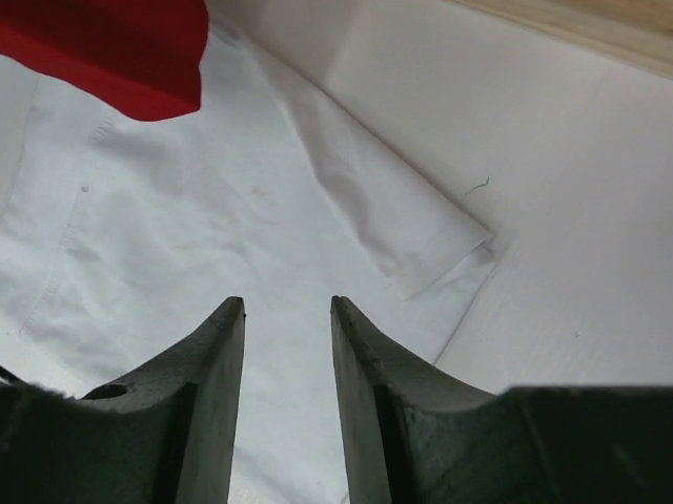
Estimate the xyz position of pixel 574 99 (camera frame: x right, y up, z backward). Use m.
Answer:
(0.134, 0.087, -0.270)

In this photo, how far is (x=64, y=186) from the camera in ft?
1.107

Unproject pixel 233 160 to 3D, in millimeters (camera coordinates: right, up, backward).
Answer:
(-72, 64, -310)

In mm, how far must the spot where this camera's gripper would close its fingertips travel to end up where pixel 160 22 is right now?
142

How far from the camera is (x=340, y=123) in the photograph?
294mm

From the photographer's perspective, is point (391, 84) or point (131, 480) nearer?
point (131, 480)

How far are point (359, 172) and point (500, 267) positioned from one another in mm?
104

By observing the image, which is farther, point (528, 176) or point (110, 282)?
point (110, 282)

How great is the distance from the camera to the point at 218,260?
32.0 centimetres

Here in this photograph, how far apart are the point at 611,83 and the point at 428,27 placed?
106 mm

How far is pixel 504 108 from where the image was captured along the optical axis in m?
0.277

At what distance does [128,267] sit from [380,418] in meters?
0.314

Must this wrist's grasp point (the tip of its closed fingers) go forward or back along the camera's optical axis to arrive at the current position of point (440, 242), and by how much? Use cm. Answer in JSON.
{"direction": "forward", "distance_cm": 14.2}

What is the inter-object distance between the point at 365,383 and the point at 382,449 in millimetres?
15

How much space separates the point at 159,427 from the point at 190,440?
0.058 feet

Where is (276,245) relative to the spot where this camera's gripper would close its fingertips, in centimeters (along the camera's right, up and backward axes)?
(-2.5, 2.2, -16.2)

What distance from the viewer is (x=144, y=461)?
0.169 feet

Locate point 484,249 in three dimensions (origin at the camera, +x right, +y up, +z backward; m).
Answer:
(0.089, 0.002, -0.288)

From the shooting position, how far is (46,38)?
15.4 cm

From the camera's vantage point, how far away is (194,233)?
321mm

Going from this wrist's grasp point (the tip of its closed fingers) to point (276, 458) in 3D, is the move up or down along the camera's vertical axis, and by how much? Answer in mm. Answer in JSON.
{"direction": "down", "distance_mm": 134}

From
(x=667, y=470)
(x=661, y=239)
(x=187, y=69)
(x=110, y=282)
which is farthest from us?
(x=110, y=282)

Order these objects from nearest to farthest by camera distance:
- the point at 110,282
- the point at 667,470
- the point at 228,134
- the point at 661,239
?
the point at 667,470, the point at 661,239, the point at 228,134, the point at 110,282

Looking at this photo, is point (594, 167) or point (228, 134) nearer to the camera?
point (594, 167)

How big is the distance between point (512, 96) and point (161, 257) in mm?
257

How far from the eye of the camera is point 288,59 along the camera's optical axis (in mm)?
297

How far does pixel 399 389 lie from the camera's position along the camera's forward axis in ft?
0.246
